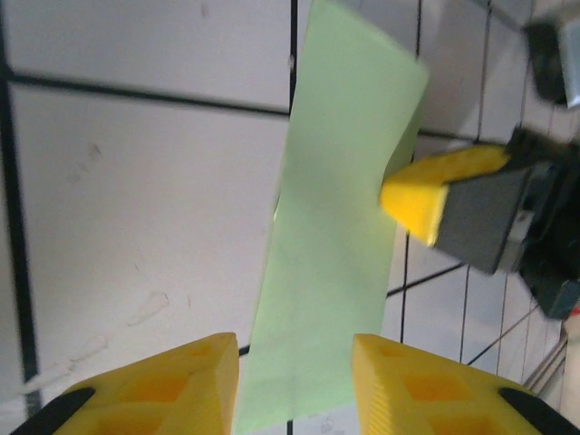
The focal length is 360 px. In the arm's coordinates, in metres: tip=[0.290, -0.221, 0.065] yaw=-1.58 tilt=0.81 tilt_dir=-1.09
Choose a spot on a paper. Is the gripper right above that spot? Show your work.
Paper: pixel (335, 227)
Spot straight below the gripper: (192, 298)
Offset right in the image ≈ 0.079 m
Offset up in the image ≈ 0.021 m
Image right, in the arm's axes = (cos(yaw), sin(yaw)) = (cos(-1.58), sin(-1.58)) = (-0.009, -1.000)
Image up, in the arm's axes = (-sin(yaw), cos(yaw)) = (1.000, -0.009)
Move = offset right × image right + offset up × image up = 0.079 × (-0.009, -1.000) + 0.021 × (1.000, -0.009) = (0.020, -0.079) m
Target = tip + move = (0.290, -0.221) + (0.020, -0.079) = (0.310, -0.300) m
Length of the move = √(0.020² + (-0.079)²) = 0.081 m
Lined up (within 0.02 m)? 0.081 ≥ 0.02, so no
